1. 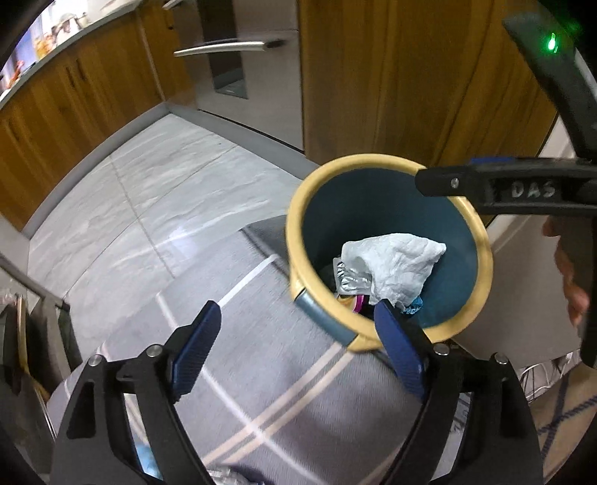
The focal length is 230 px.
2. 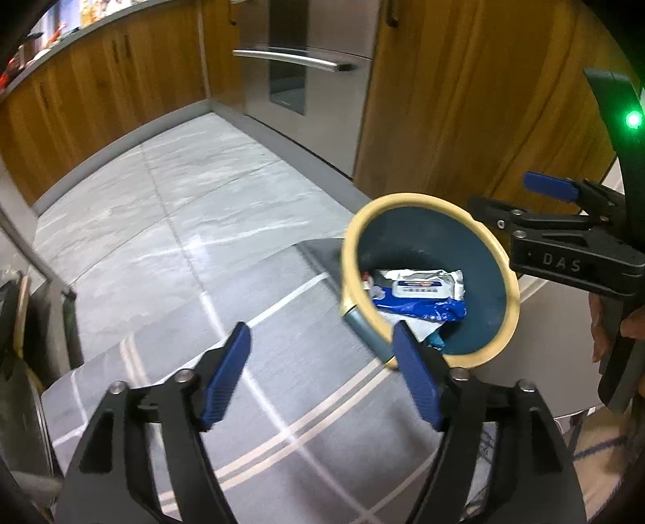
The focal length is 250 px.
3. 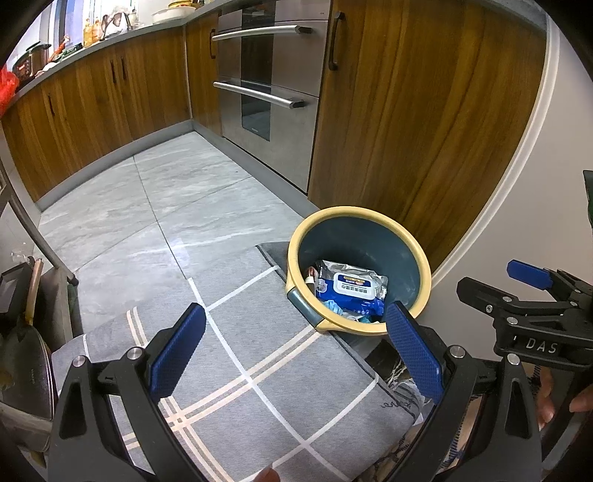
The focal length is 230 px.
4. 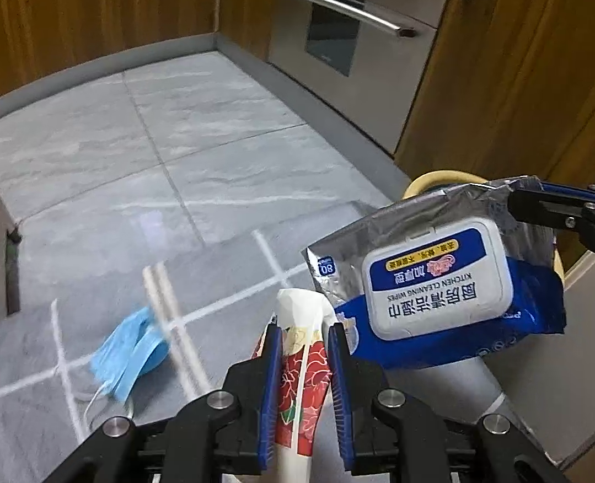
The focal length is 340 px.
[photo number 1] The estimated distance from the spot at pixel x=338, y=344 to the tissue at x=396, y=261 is 15.1 cm.
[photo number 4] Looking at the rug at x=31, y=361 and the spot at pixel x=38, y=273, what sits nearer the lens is the rug at x=31, y=361.
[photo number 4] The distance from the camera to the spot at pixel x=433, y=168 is 64.0 cm.
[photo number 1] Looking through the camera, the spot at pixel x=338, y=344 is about 20.1 cm away.
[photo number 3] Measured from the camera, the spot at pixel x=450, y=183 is 33.7 cm away.
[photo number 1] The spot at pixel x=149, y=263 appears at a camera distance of 53.3 cm.
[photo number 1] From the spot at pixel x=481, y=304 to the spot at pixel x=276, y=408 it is 23.1 cm.
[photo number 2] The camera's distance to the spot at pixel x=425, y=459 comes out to 17.8 cm.
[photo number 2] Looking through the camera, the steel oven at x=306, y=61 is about 40.1 cm away.
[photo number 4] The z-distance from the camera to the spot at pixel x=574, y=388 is 36.5 cm.
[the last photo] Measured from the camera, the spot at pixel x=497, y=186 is 16.2 cm away.
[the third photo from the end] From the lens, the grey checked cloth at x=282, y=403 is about 21.5 cm away.
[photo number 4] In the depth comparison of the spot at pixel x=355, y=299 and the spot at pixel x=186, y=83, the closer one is the spot at pixel x=355, y=299.
